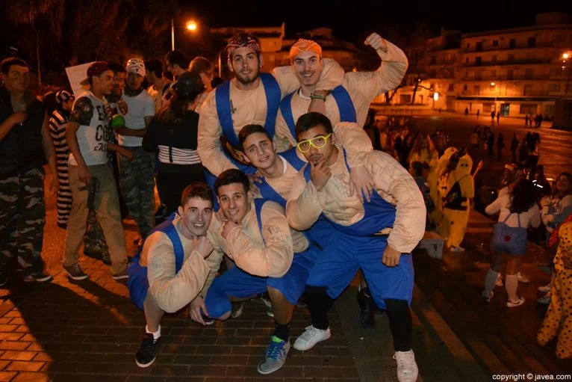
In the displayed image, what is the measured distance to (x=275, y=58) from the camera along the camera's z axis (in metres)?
72.8

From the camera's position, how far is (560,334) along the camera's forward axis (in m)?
5.11

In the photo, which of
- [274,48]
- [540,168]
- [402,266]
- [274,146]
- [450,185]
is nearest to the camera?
[402,266]

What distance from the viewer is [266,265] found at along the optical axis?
3613mm

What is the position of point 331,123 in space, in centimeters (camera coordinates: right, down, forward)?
(37, -55, 395)

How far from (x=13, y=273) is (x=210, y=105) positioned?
10.2ft

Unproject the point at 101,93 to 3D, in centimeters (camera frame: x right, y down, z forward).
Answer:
(-198, -104, 517)

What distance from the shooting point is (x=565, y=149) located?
27.4 meters

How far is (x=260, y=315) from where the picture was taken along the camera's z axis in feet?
15.5

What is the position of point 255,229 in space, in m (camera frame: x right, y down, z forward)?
(-0.24, 0.30, 3.83)

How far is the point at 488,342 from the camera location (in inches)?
208

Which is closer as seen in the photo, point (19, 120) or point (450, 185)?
point (19, 120)

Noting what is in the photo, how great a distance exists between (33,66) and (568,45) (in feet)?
217

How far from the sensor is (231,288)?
423 centimetres

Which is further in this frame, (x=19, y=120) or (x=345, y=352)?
(x=19, y=120)

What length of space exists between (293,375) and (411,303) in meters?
1.75

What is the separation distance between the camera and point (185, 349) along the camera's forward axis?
4.05 metres

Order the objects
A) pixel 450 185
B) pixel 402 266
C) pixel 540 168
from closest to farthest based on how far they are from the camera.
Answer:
pixel 402 266 → pixel 450 185 → pixel 540 168

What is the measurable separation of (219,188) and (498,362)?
3029 millimetres

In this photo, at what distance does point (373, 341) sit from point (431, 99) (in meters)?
78.9

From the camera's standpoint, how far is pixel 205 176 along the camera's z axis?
518 centimetres

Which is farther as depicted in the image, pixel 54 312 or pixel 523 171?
pixel 523 171

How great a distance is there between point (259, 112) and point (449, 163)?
19.4 ft
